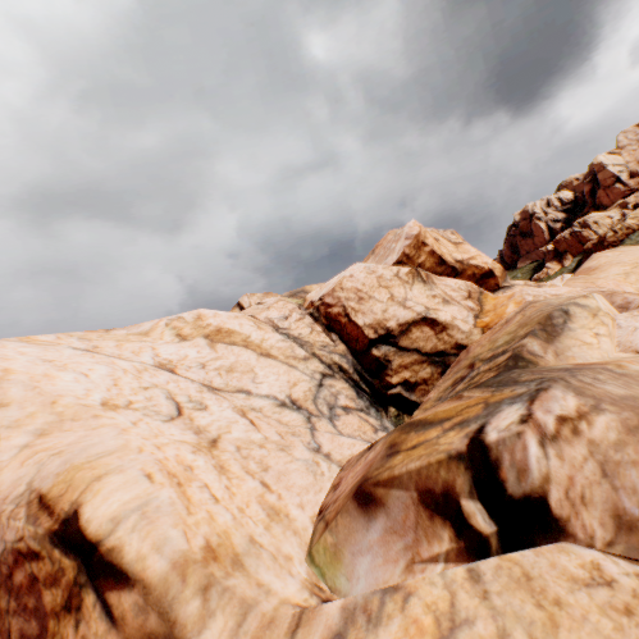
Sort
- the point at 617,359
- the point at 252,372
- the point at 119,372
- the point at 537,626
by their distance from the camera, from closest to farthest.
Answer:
the point at 537,626 < the point at 617,359 < the point at 119,372 < the point at 252,372

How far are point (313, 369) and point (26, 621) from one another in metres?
12.2

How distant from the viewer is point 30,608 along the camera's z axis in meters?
6.92

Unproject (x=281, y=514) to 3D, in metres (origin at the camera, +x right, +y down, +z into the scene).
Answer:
(-0.80, 4.19, 8.79)

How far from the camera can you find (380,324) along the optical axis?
1852cm

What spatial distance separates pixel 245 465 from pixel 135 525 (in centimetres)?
402

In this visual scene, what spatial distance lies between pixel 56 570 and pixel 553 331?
477 inches

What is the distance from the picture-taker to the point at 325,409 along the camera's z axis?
1608 centimetres

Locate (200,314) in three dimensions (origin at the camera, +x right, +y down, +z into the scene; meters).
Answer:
(-4.85, -0.18, 17.35)

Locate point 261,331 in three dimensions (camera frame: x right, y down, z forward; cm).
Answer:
(-248, 54, 1831)

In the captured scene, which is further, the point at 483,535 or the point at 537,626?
the point at 483,535

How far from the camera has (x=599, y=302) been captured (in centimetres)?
1317

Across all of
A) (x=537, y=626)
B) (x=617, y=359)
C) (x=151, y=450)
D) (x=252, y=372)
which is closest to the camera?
(x=537, y=626)

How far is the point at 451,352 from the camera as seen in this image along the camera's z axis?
17.5 metres

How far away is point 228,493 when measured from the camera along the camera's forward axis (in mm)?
8655

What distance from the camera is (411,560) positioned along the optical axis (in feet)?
21.9

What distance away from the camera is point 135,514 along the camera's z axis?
673cm

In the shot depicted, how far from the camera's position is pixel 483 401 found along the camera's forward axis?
7.90 m

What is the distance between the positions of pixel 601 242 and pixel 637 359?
209 ft

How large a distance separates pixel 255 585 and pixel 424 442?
12.4 ft

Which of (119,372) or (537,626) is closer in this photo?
(537,626)

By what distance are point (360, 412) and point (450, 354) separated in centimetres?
470
